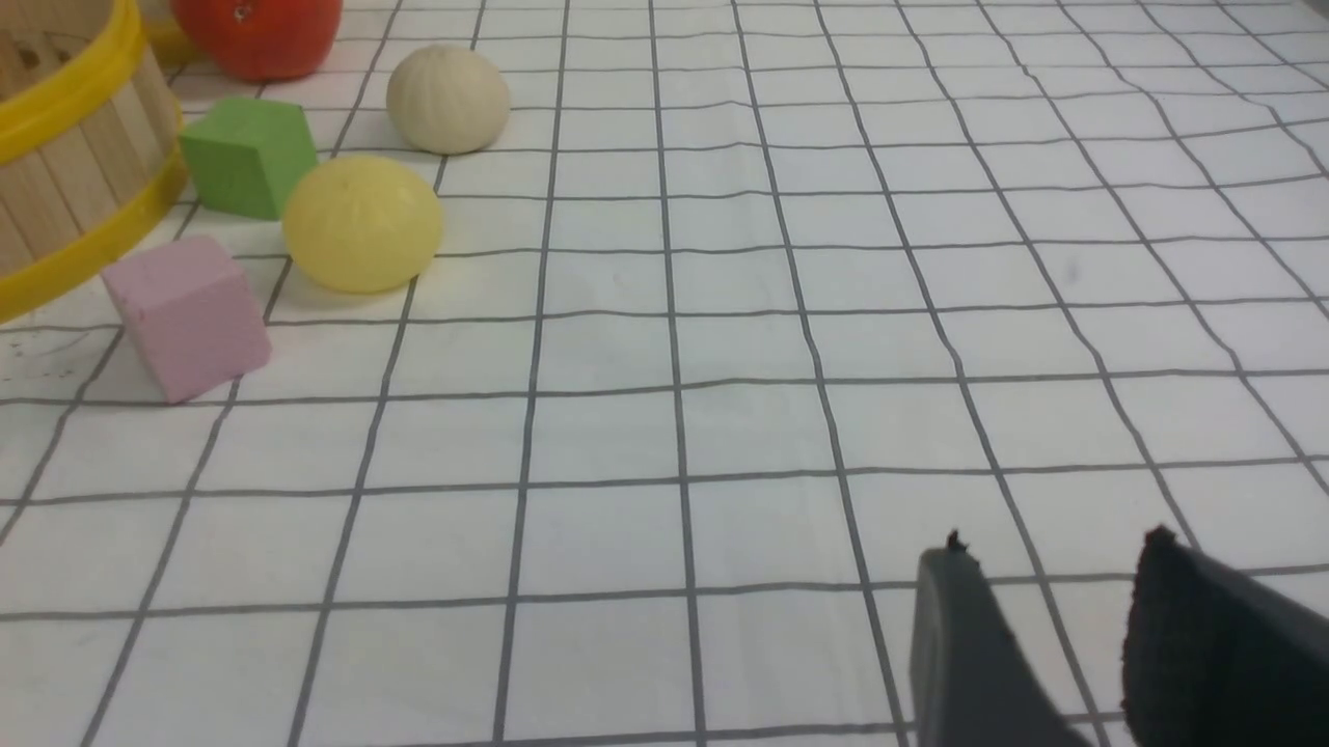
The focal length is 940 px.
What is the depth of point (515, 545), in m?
0.264
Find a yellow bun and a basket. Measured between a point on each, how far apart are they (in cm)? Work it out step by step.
Yellow bun: at (361, 221), depth ≈ 32.5 cm
Basket: at (95, 177), depth ≈ 34.7 cm
Offset in the image plane ≈ 10.7 cm
Depth offset = 34.7 − 32.5 = 2.2 cm
Total distance = √(offset in the image plane² + depth offset²) = √(10.7² + 2.2²) = 10.9 cm
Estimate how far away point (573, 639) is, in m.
0.242
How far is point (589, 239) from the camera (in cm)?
37.3
